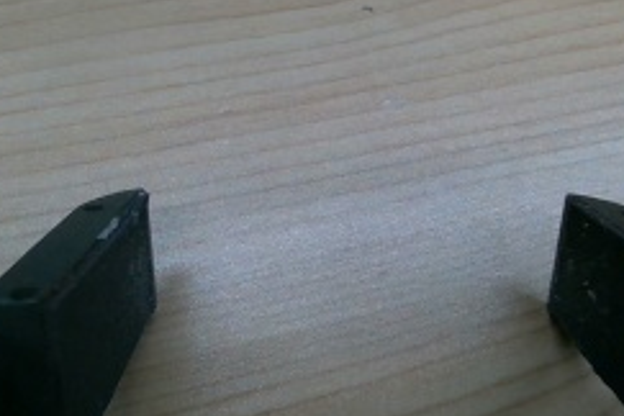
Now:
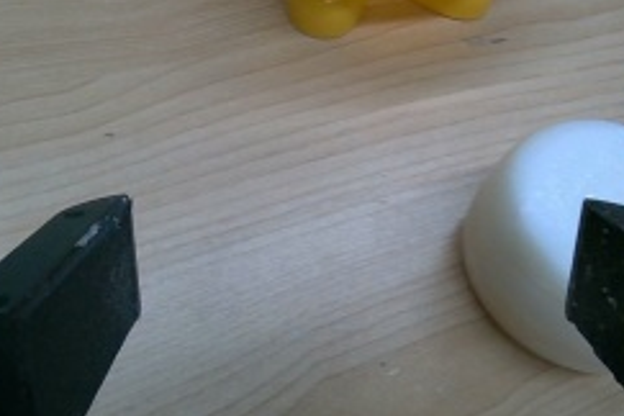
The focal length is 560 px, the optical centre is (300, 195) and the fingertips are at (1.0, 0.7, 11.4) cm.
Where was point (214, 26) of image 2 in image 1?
out of view
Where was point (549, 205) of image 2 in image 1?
out of view
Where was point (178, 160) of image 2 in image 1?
[455, 45]
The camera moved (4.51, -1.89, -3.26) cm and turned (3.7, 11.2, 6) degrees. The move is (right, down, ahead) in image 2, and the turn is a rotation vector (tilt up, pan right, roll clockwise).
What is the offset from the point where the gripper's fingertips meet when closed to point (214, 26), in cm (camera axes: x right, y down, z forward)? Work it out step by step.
Same point in image 1: out of view, so can't triangulate
Estimated depth ≈ 21.0 cm
Right of the camera = (x - centre x) * depth / focal length = (214 - 300) * 21.0 / 560 = -3.2 cm
Down from the camera = (y - centre y) * depth / focal length = (26 - 195) * 21.0 / 560 = -6.3 cm
Offset = (right, down, depth) - fingertips = (-3.2, -6.3, 21.0) - (1.0, 0.7, 11.4) = (-4.2, -7.0, 9.6) cm
Between the fingers? no
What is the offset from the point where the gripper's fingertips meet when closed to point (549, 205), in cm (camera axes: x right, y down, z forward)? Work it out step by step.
Same point in image 1: out of view, so can't triangulate
Estimated depth ≈ 13.6 cm
Right of the camera = (x - centre x) * depth / focal length = (549 - 300) * 13.6 / 560 = 6.0 cm
Down from the camera = (y - centre y) * depth / focal length = (205 - 195) * 13.6 / 560 = 0.2 cm
Offset = (right, down, depth) - fingertips = (6.0, 0.2, 13.6) - (1.0, 0.7, 11.4) = (5.0, -0.5, 2.2) cm
Between the fingers? no
